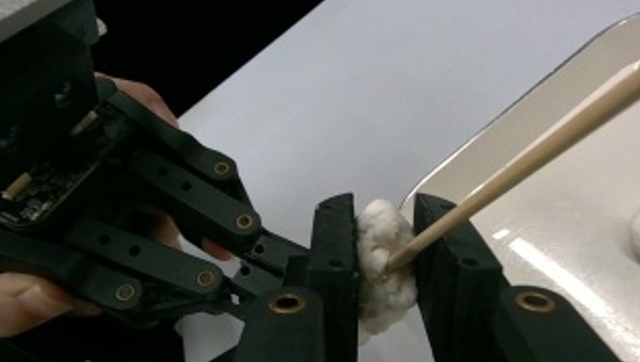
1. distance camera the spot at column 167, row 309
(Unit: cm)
13.5 cm
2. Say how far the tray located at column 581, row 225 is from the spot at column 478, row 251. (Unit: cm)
9.6 cm
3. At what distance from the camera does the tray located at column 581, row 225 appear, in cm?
14.9 cm
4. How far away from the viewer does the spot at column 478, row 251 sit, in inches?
3.0 in
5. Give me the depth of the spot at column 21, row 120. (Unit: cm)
11.8 cm
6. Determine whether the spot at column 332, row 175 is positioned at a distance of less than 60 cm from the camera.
Yes
